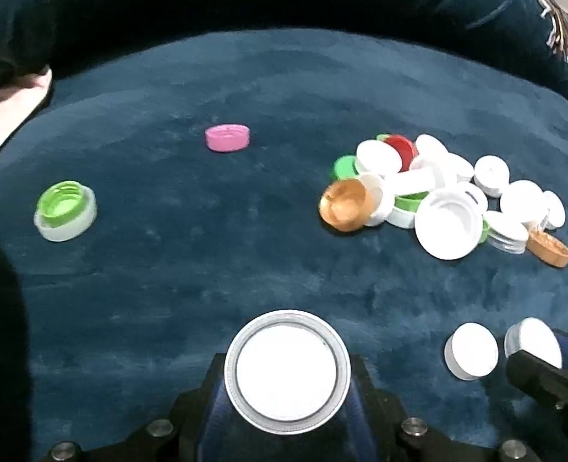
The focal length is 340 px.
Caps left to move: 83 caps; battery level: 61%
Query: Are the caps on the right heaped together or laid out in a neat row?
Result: Heaped together
Query: Please compute the straight-line distance between the pink cap located at (228, 138) and the green-and-white cap located at (65, 210). Give it in millimetres.
Result: Straight line: 119 mm.
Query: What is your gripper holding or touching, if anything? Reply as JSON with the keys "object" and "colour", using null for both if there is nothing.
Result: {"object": "round lid", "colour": "white"}
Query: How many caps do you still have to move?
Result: 83 caps
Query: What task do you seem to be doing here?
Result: Sorting or gathering bottle caps
